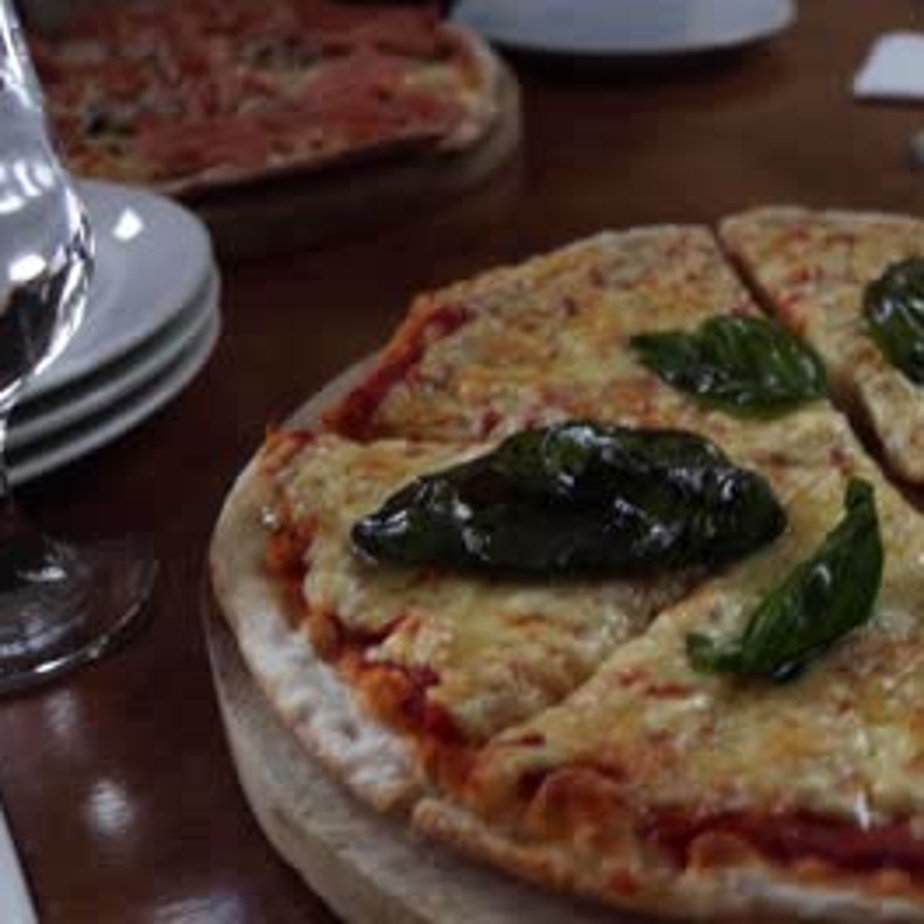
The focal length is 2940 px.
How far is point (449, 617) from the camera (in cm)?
69.8
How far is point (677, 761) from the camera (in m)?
0.652
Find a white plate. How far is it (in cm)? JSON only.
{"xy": [131, 278], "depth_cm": 84.9}
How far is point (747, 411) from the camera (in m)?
0.812
